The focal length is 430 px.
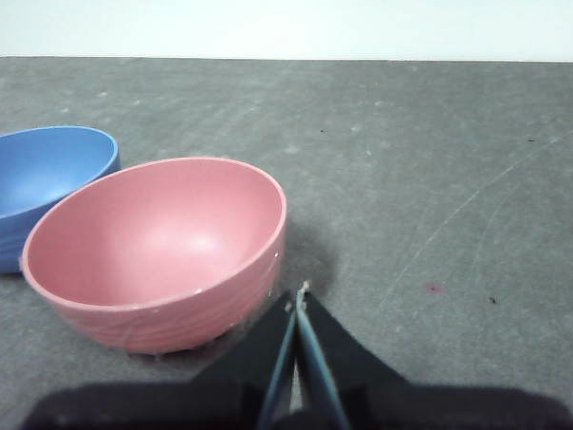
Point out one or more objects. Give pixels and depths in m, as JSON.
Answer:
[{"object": "red bowl", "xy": [160, 249], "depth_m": 0.319}]

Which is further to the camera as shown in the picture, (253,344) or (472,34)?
(472,34)

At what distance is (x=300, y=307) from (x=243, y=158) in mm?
367

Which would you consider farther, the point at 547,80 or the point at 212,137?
the point at 547,80

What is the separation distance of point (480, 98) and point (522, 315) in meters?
0.374

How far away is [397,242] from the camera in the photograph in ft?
1.089

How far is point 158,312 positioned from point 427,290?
0.589ft

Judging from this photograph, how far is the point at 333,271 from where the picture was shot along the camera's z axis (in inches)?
12.30

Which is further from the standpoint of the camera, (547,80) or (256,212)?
(547,80)

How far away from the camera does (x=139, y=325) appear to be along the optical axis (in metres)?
0.201

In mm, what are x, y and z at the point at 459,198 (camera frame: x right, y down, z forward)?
(152, -14, 373)

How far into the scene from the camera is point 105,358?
26.6cm

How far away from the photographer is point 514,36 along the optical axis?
65.4cm

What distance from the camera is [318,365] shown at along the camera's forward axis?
0.090 metres

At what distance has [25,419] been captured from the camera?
9.29 inches

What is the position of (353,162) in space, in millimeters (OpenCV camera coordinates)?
(69, -54, 440)

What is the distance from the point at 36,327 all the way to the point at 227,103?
1.319 feet

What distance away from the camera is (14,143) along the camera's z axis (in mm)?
380
